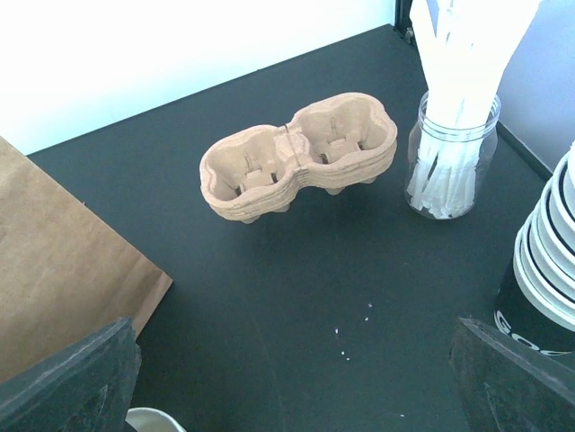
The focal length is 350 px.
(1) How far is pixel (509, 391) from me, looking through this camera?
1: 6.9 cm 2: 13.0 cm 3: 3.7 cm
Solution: 1
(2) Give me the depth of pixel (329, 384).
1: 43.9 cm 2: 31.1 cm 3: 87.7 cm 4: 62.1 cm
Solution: 2
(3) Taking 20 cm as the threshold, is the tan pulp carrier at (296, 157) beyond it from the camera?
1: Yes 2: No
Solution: 1
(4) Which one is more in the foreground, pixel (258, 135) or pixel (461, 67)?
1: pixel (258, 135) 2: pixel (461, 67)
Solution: 2
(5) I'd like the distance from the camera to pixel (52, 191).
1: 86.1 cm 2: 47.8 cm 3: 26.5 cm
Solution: 3
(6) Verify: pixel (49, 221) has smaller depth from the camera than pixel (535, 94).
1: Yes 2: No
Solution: 1
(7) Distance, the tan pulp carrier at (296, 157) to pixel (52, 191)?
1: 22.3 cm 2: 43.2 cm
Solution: 1
